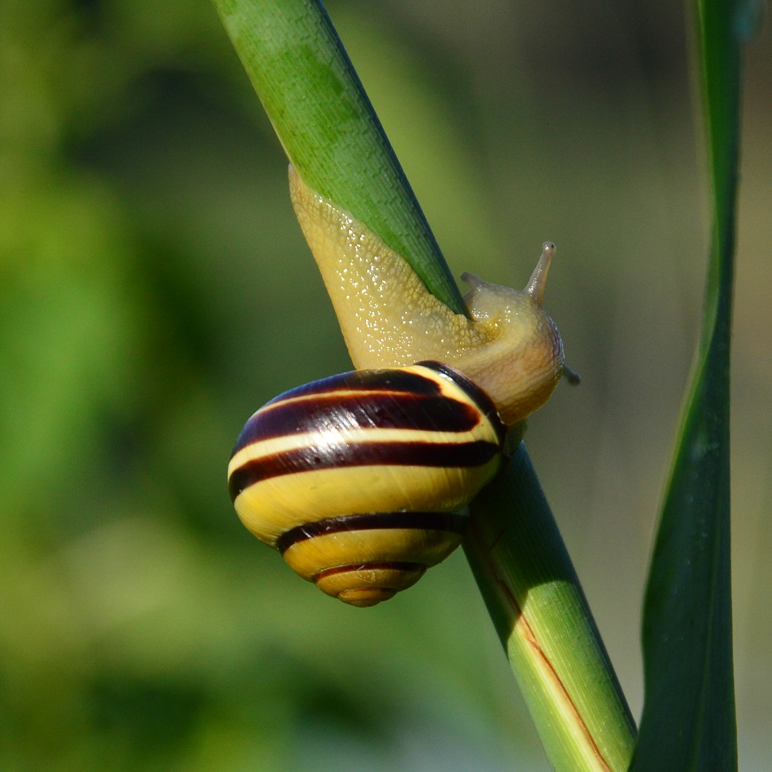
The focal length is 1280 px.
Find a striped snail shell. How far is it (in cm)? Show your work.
Pixel: (367, 474)
Opposite edges: (246, 526), (499, 417)
Size in pixels = √((499 - 246)² + (526 - 417)²) = 275 px
Real size ≈ 2.1 cm
Depth = focal length · real size / size in pixels = 1280 · 2.1 / 275 = 9.8 cm
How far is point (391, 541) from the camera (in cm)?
9.9
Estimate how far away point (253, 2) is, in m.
0.07
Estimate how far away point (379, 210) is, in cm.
7.6
